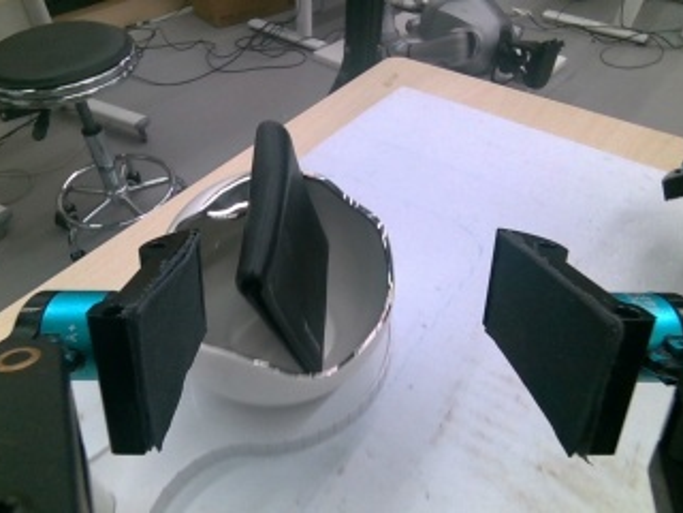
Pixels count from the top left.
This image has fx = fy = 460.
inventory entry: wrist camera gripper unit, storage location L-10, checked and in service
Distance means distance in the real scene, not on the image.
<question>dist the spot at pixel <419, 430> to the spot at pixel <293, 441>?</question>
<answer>That's roughly 0.076 metres.</answer>
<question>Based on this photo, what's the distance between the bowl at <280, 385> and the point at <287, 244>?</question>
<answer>Approximately 0.069 metres.</answer>
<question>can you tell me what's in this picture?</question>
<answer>an open gripper with black padded fingers is over a white-covered table, where a flat black object stands in a pale bowl with a shiny rim, and there's a round black stool on the floor behind.</answer>
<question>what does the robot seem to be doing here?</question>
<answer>it looks like the gripper is either putting a flat black object into a bowl or about to take it out.</answer>
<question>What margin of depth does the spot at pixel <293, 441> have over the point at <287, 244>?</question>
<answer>That's about 0.045 metres.</answer>
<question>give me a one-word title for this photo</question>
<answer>robotics</answer>
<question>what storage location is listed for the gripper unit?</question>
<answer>the gripper unit's storage location is L-10.</answer>
